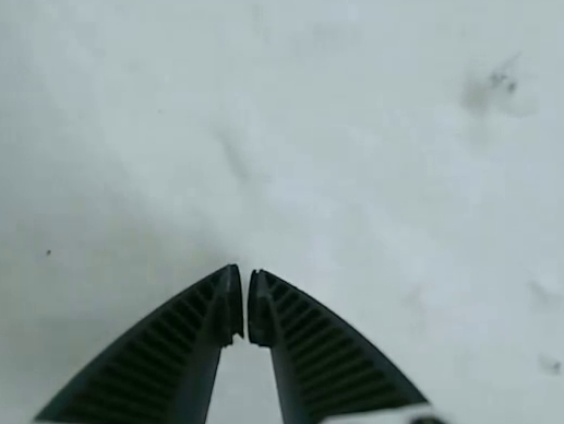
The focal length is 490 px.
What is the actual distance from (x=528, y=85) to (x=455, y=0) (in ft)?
0.099

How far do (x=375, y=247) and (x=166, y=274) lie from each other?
0.187 feet

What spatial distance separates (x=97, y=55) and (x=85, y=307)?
0.213 ft

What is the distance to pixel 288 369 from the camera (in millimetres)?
93

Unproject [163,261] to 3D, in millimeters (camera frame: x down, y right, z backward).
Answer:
(13, -32, -130)

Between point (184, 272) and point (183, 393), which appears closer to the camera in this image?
point (183, 393)

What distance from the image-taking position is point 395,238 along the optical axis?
13.6 centimetres

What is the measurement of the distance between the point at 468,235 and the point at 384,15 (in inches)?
2.48

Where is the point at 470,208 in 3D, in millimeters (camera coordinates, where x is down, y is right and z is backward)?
(-1, 51, -139)

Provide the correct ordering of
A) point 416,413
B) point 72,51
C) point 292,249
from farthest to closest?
point 292,249 > point 72,51 > point 416,413

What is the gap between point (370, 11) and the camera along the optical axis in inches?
4.78

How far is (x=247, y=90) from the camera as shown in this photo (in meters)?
0.120

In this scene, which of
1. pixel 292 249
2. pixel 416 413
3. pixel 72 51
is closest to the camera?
pixel 416 413

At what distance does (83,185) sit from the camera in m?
0.121

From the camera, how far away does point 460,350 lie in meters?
0.150

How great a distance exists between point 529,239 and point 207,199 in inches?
3.59

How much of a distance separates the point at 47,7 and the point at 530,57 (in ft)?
0.391

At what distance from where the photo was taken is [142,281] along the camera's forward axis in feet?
0.430

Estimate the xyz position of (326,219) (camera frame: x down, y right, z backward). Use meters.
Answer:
(0.002, 0.012, -0.131)

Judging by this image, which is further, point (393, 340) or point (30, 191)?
point (393, 340)

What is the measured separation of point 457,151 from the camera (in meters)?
0.134

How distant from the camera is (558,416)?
161 millimetres

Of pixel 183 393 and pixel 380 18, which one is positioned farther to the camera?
pixel 380 18
